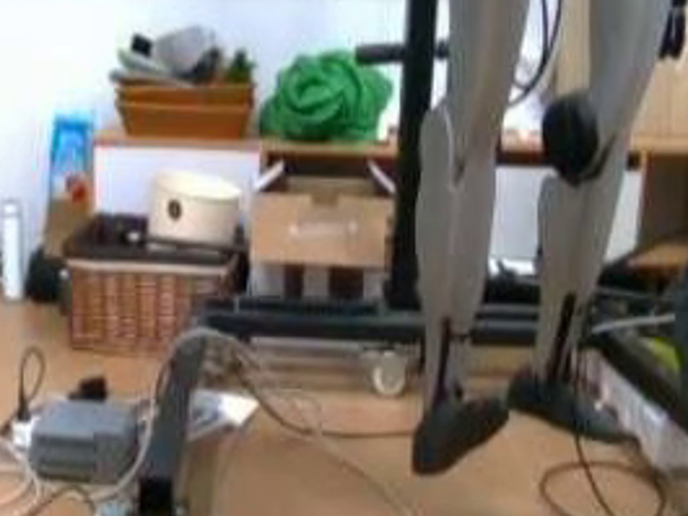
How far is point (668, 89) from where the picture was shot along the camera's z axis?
2377 mm

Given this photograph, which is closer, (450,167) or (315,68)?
(450,167)

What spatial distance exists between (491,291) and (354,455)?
57.3 centimetres

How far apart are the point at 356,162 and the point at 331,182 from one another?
92 mm

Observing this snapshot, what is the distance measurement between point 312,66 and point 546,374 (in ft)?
3.801

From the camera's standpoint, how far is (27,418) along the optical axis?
160.2 cm

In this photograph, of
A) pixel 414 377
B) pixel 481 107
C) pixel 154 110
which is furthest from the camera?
pixel 154 110

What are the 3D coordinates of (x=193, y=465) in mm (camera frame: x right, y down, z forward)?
(-288, 296, 1570)

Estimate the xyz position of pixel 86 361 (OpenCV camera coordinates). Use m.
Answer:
(-0.630, 0.189, 1.990)

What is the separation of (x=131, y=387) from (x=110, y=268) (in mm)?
256

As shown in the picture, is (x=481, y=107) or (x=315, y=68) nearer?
(x=481, y=107)

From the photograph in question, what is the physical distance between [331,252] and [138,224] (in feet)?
1.865

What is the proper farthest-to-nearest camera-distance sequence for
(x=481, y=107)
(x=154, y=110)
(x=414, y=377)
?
(x=154, y=110) > (x=414, y=377) > (x=481, y=107)

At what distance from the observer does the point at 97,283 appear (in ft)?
6.589

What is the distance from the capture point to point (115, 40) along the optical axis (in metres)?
2.510

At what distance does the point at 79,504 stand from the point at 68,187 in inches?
43.84

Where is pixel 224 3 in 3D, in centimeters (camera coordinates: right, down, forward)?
(-36.4, -57.7, 252.4)

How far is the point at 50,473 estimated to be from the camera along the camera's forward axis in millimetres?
1473

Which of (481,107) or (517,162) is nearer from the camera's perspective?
(481,107)

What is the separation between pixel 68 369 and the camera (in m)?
1.941

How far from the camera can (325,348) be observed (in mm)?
2129

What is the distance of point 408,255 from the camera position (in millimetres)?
1922

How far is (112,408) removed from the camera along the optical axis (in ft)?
5.126
